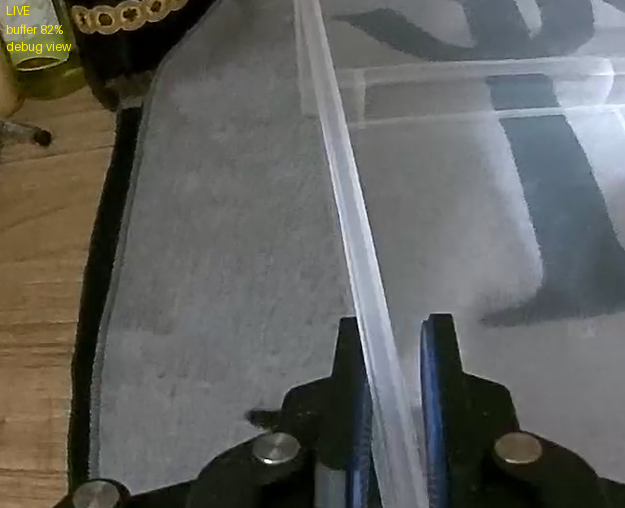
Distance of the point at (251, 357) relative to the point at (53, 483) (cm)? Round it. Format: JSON {"result_cm": 9}
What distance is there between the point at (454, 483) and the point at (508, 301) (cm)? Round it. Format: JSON {"result_cm": 13}
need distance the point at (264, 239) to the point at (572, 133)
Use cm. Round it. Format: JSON {"result_cm": 14}
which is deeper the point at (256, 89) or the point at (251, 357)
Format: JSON {"result": "point at (256, 89)"}
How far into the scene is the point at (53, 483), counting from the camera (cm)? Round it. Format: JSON {"result_cm": 18}
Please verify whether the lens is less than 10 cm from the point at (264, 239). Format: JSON {"result": false}
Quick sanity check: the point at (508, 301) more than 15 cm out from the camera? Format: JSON {"result": true}
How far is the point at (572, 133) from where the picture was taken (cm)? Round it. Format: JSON {"result_cm": 23}
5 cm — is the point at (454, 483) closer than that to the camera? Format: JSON {"result": false}
